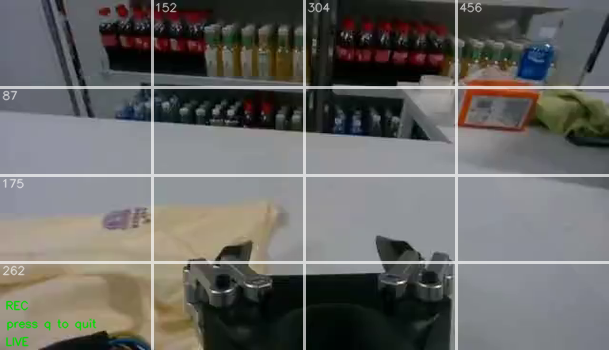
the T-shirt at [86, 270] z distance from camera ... 0.282 metres
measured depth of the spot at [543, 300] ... 0.282 metres
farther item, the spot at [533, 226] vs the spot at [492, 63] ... the spot at [492, 63]
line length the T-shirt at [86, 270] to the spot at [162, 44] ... 1.236 metres
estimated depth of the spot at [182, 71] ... 1.316 metres
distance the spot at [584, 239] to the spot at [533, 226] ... 0.052 metres
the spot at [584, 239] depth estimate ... 0.365 metres
